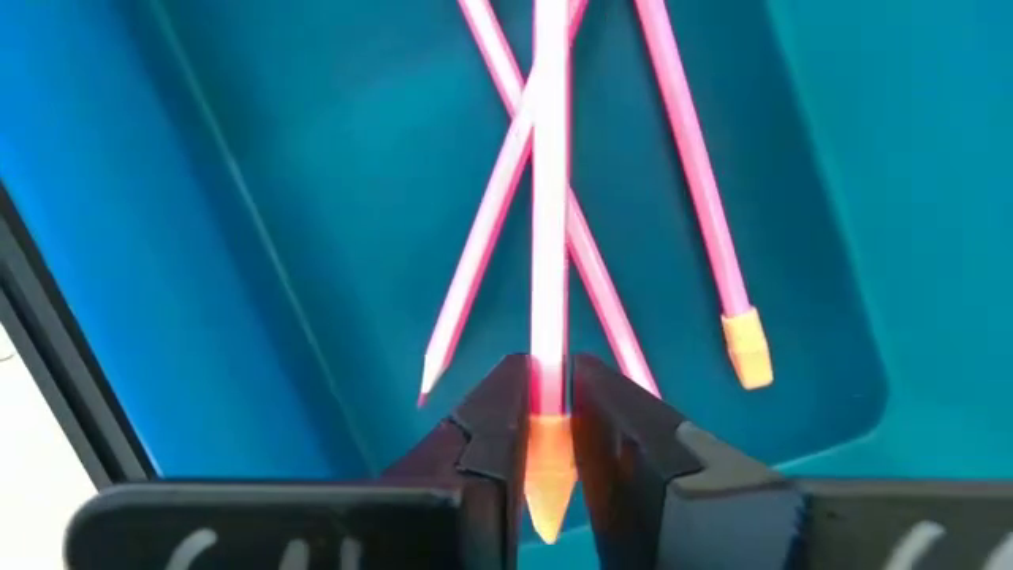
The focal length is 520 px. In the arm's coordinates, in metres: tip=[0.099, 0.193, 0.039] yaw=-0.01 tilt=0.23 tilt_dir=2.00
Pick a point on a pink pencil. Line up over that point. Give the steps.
Pink pencil: pixel (550, 238)
Going straight down, the gripper lands at: (557, 379)
Offset right in the image ≈ -0.001 m
Offset up in the image ≈ 0.029 m
Image right, in the arm's axes = (cos(yaw), sin(yaw)) = (cos(-0.01), sin(-0.01)) = (1.000, -0.010)
Image up, in the arm's axes = (-sin(yaw), cos(yaw)) = (0.010, 1.000)
Move = offset right · image right + offset up · image up = -0.001 · (1.000, -0.010) + 0.029 · (0.010, 1.000) = (-0.001, 0.029) m
New position = tip + move = (0.099, 0.193) + (-0.001, 0.029) = (0.098, 0.222) m
Length of the move = √((-0.001)² + 0.029²) = 0.029 m
Lined up before moving (within 0.02 m)? 0.029 ≥ 0.02, so no
